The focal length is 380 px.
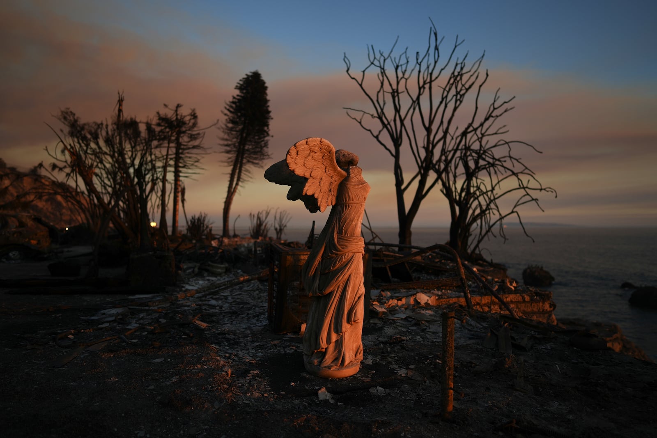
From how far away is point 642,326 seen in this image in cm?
1332

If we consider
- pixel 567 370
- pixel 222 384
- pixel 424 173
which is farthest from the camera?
pixel 424 173

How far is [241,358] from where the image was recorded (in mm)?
4527

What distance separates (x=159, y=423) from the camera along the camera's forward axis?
296cm

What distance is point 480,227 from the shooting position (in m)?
10.7

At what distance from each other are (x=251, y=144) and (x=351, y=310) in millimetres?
18813

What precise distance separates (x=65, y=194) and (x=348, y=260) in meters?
11.9

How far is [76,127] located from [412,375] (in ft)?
43.4

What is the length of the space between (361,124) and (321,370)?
964cm

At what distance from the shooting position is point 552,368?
14.5 ft

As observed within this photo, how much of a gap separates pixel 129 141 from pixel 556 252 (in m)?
46.0

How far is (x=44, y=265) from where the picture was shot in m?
11.1

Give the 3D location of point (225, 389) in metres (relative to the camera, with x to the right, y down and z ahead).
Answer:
(-0.97, 1.60, 3.55)

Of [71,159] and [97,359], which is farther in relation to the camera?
[71,159]

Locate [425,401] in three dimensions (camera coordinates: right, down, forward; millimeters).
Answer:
(903, 1699, 3525)

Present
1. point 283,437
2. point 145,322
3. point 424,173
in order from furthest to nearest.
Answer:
point 424,173, point 145,322, point 283,437

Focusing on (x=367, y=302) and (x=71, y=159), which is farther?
(x=71, y=159)

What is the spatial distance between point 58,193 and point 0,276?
360 cm

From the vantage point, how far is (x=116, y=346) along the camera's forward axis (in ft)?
15.4

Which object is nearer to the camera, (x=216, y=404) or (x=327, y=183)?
(x=216, y=404)

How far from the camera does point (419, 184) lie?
12039 millimetres

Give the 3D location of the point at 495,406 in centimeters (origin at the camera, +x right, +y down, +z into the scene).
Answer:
(151, 170, 343)

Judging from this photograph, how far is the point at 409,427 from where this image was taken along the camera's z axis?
9.89 feet
